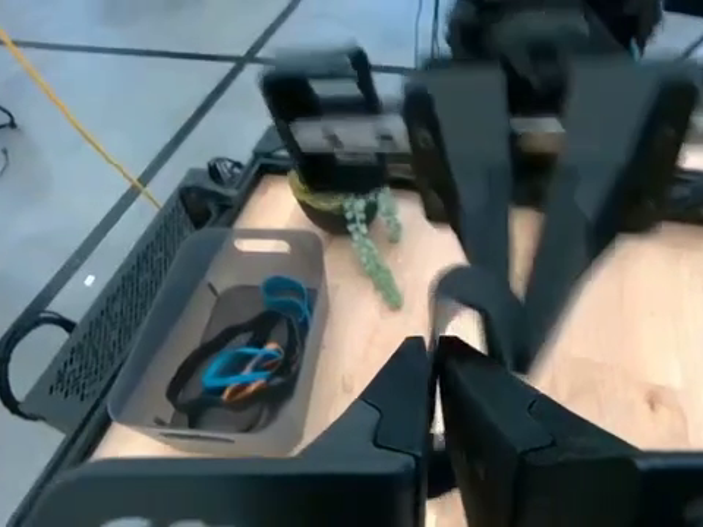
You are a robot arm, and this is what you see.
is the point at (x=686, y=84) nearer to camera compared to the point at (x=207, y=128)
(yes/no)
yes
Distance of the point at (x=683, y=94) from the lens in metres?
0.11
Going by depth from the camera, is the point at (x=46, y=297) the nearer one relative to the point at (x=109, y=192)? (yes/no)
yes
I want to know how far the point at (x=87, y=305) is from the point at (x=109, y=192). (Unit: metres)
0.57
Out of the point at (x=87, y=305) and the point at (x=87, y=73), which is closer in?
point at (x=87, y=305)
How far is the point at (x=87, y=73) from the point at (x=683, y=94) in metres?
3.14
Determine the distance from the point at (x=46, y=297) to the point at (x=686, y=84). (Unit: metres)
1.94
